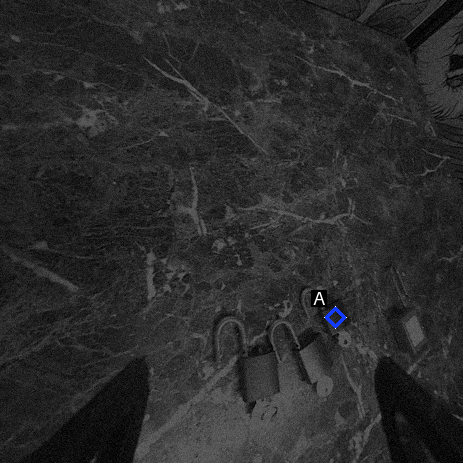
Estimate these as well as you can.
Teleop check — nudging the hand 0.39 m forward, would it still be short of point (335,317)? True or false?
False.
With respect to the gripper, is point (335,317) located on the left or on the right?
Right.
